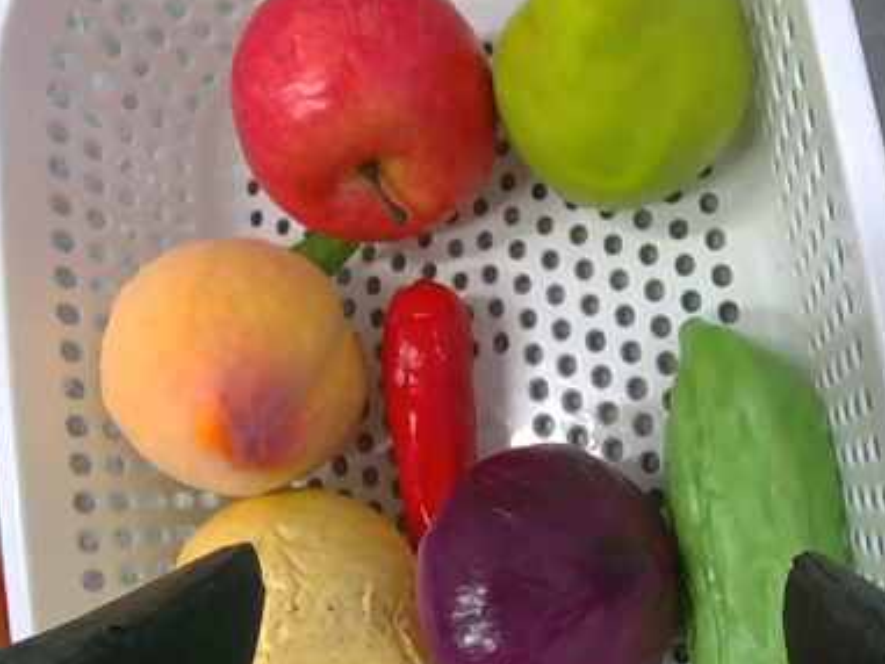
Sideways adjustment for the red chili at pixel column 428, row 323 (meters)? left 0.03 meters
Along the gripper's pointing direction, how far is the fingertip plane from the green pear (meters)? ~0.14 meters
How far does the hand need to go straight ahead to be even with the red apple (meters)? ~0.15 meters
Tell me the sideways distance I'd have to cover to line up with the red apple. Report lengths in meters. left 0.05 meters
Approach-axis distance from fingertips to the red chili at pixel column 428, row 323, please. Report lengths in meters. ~0.13 meters
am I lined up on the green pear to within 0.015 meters no
